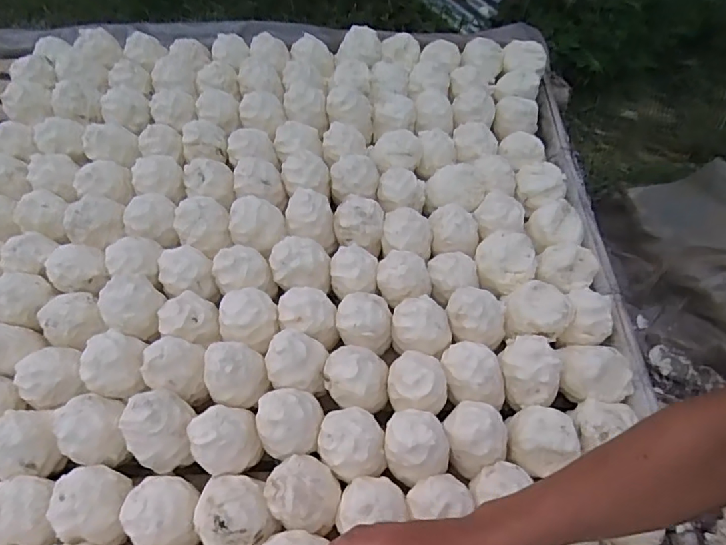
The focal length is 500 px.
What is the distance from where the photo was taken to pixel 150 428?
589 millimetres

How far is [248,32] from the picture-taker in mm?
1009

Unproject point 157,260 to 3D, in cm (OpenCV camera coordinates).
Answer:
(-30.4, -1.7, 74.2)

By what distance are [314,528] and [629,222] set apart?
4.412 ft

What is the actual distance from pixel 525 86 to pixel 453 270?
1.411 feet

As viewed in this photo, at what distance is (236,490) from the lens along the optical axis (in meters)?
0.584

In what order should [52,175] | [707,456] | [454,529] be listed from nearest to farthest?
1. [707,456]
2. [454,529]
3. [52,175]

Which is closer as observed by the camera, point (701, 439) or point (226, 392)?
point (701, 439)

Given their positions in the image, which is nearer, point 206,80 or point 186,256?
point 186,256

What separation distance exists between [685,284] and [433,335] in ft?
3.251

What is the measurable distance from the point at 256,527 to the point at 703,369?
1237 millimetres

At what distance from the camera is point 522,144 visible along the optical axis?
0.877 meters

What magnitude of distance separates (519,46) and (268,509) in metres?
0.919

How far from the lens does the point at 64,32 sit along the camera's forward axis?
1.002 metres

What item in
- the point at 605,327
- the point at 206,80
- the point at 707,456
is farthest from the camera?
the point at 206,80

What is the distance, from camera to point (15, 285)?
2.245 ft

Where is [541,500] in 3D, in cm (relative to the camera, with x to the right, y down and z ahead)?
(15.7, 20.0, 43.9)

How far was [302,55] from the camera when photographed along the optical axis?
0.958 meters

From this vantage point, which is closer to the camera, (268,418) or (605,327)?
(268,418)

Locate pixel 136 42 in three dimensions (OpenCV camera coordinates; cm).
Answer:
(-42.2, -42.8, 93.4)

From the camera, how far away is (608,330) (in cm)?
70.8

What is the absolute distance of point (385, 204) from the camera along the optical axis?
826mm

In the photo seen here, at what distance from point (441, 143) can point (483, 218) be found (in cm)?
16.1
